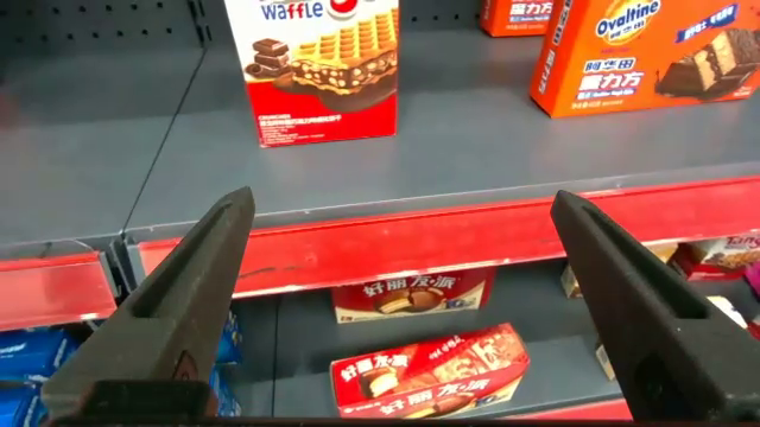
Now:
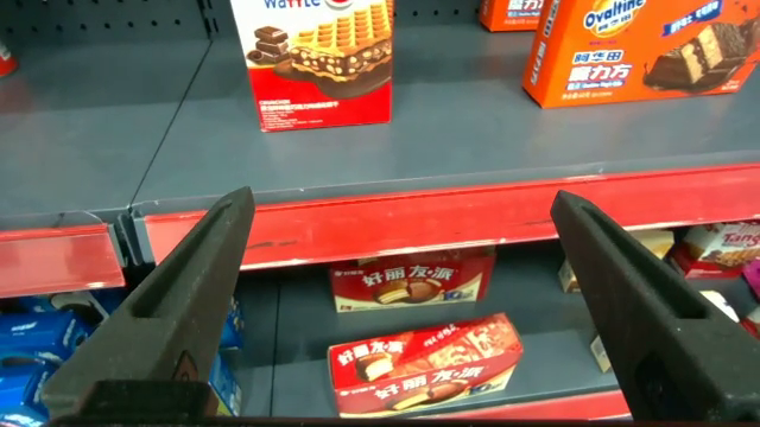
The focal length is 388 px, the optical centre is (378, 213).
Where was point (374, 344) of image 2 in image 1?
[378, 358]
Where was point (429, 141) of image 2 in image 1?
[437, 156]
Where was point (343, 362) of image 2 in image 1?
[347, 378]
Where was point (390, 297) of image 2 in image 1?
[391, 306]
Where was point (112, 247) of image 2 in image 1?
[104, 276]
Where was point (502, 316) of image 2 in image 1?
[507, 325]
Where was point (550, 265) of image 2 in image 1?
[552, 270]
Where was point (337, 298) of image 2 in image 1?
[338, 309]
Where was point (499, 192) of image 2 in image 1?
[513, 210]
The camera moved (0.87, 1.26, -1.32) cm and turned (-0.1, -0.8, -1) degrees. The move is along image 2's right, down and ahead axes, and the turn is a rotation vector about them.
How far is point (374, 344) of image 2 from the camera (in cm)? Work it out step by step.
Same point in image 1: (378, 358)
Lens distortion: small
Corrected for the turn = (378, 358) rotated by (0.1, 0.8, 1) degrees = (381, 357)
Disparity in y = 357 - 344 = 13 px
Pixels from centre = 357 - 213 = 144 px
Depth = (focal length * move down - pixels from centre * move ahead) / disparity = (388 * 1.26 - 144 * (-1.32)) / 13 = (488.88 - (-190.08)) / 13 = 678.96 / 13 = 52.2 cm
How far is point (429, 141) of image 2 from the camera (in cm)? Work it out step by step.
Same point in image 1: (437, 156)
Lens distortion: small
Corrected for the turn = (437, 156) rotated by (0.1, 0.8, 1) degrees = (444, 156)
Disparity in x = 444 - 429 = 15 px
Pixels from centre = 444 - 378 = 66 px
Depth = (focal length * move right - pixels from centre * move ahead) / disparity = (388 * 0.87 - 66 * (-1.32)) / 15 = (337.56 - (-87.12)) / 15 = 424.68 / 15 = 28.3 cm
